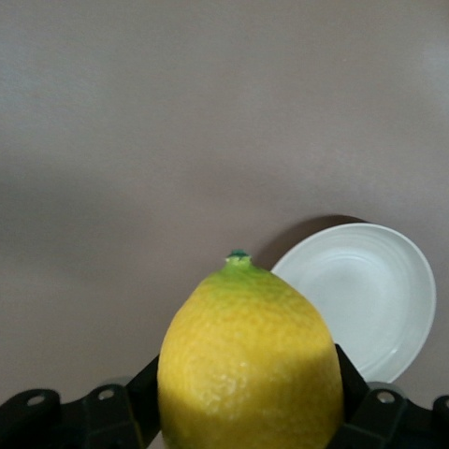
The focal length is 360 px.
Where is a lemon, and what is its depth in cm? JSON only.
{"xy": [250, 371], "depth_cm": 9.8}
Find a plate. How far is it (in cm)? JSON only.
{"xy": [364, 275], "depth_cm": 37.1}
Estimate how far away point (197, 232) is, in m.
0.32
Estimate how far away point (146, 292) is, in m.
0.32
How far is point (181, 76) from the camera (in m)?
0.29
